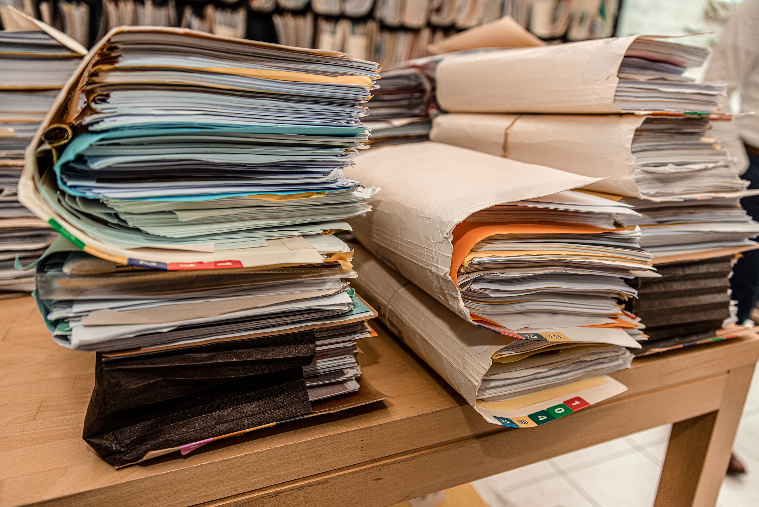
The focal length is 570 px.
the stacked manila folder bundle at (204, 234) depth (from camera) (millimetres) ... 418
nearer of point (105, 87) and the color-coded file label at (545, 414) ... point (105, 87)
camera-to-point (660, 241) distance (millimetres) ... 582
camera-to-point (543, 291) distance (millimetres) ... 497
